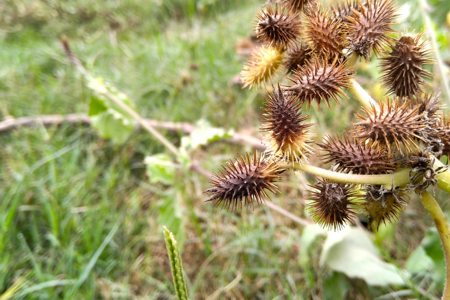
**Question:** Looking at the brown spiny bur @ (243, 182), how wide is it?
**Answer:** 0.014 m

**Question:** What is the longest dimension of the brown spiny bur @ (243, 182)?
a. 0.022 m b. 0.091 m c. 0.036 m d. 0.057 m
**Answer:** a. 0.022 m

